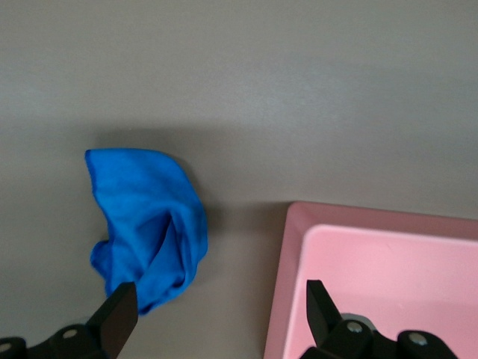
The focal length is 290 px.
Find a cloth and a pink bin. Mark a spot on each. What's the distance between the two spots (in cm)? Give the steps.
Cloth: pixel (154, 248), depth ≈ 29.1 cm
Pink bin: pixel (399, 269), depth ≈ 34.0 cm
Gap across the image ≈ 27.7 cm
Depth gap = 34.0 - 29.1 = 4.9 cm
Distance = sqrt(gap across the image^2 + depth gap^2) = sqrt(27.7^2 + 4.9^2) = 28.1 cm
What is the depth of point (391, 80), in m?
0.297
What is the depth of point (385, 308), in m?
0.350
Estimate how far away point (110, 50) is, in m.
0.281
